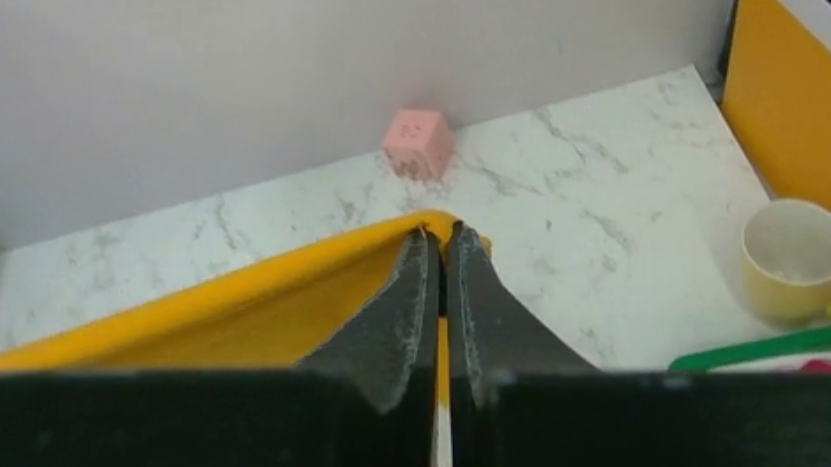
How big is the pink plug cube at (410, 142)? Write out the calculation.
Actual size ≈ 8.2 cm
Opposite edges: (384, 141), (452, 146)
Apparent size = √((452 − 384)² + (146 − 141)²) = 68 px
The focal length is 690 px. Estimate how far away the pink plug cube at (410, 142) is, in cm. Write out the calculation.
Distance from the camera = focal length × actual size ÷ apparent size = 690 × 8.2 ÷ 68 = 83.2 cm
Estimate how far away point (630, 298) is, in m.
0.66
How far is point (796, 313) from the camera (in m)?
0.56
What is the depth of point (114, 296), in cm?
82.1
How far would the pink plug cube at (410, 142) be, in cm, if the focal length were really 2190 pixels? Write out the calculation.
Distance from the camera = focal length × actual size ÷ apparent size = 2190 × 8.2 ÷ 68 = 264.1 cm
